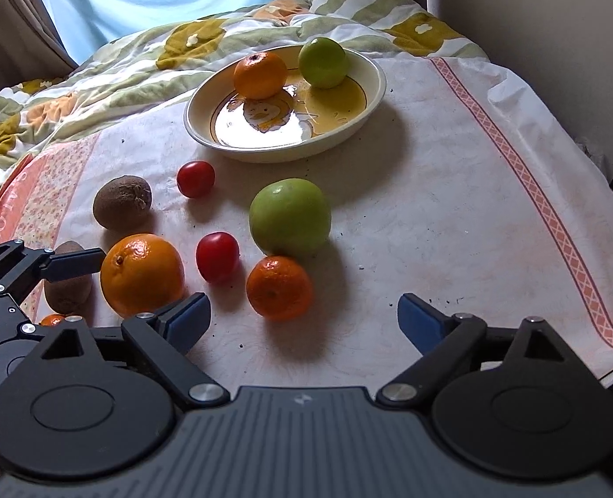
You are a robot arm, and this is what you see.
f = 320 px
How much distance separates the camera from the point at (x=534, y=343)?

The depth is 7.5 cm.

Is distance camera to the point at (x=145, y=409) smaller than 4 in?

Yes

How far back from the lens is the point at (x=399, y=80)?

Roughly 32.7 cm from the viewpoint.

